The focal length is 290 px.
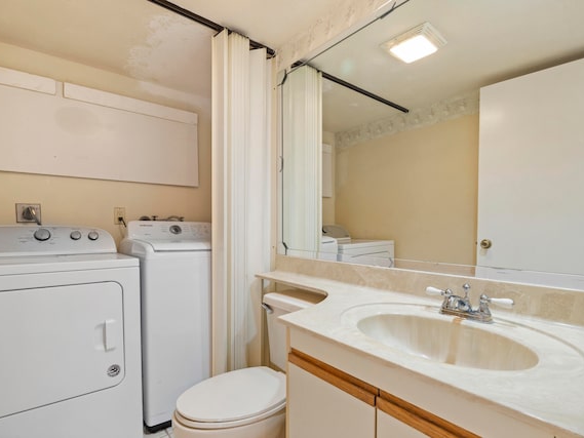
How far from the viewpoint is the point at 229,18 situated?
1.48 meters

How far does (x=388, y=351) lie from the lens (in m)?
0.69

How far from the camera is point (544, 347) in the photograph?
0.74 metres

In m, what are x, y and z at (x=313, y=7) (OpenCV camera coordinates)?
(0.11, -1.06, 1.43)

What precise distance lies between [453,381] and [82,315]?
1523mm

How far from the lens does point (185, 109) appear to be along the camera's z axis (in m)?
2.38

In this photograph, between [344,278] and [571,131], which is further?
[344,278]

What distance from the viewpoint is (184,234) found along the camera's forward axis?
2.05 metres

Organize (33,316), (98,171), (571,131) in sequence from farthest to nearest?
(98,171) → (33,316) → (571,131)

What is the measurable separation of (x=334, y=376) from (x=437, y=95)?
4.25 feet

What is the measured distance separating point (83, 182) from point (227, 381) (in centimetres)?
165

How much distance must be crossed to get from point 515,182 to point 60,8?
2260 mm

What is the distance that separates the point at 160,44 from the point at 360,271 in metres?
1.77

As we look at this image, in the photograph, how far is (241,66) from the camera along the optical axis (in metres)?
1.61

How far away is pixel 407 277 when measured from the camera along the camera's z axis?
121 centimetres

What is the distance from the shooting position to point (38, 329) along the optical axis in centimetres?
123

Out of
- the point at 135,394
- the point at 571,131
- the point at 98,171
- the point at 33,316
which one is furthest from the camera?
the point at 98,171

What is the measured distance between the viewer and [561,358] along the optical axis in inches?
26.7

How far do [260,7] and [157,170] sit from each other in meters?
1.39

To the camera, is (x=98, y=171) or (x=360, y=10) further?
(x=98, y=171)

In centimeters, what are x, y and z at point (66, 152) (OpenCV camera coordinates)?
(-150, -44, 185)

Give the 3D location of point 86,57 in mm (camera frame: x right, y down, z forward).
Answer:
(-1363, -1068, 1849)
